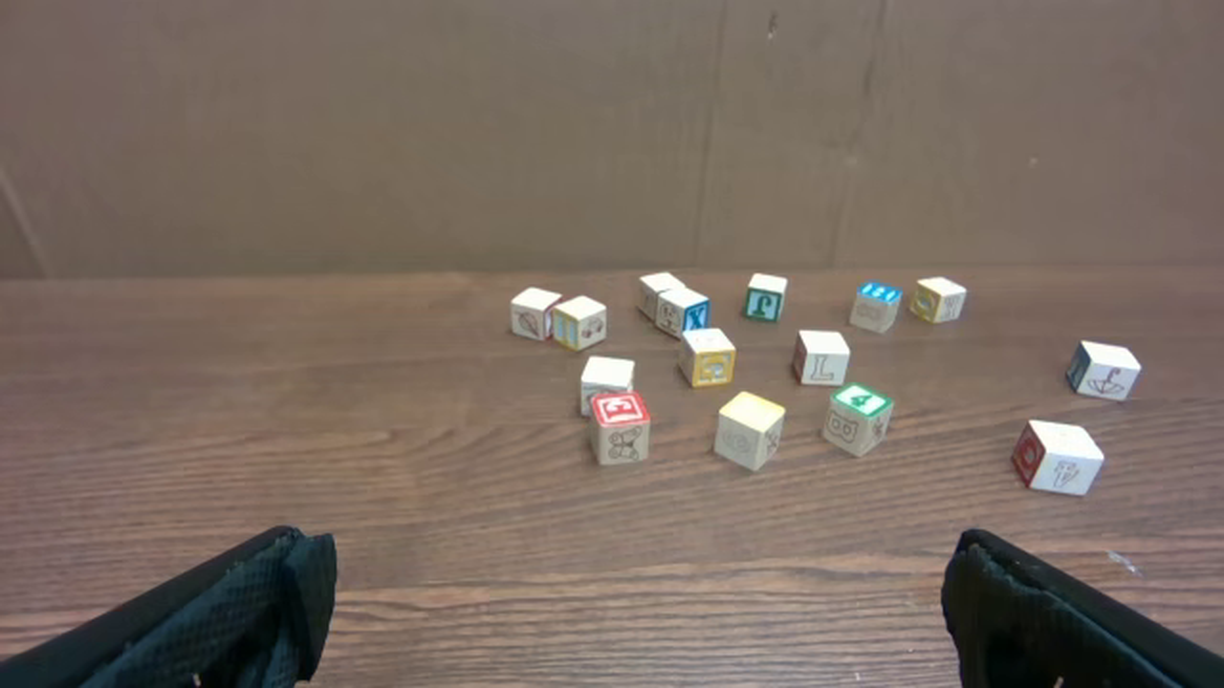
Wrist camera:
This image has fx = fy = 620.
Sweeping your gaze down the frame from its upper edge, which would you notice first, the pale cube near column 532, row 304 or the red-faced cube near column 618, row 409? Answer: the pale cube
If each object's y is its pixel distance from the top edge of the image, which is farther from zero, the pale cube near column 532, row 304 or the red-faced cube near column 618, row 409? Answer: the red-faced cube
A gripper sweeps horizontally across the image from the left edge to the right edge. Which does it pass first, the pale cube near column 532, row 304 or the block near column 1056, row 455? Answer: the pale cube
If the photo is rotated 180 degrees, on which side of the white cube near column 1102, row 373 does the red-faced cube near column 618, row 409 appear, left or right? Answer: right
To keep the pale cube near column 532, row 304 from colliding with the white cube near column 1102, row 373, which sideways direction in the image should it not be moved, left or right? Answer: right
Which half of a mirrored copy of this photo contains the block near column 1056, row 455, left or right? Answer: left
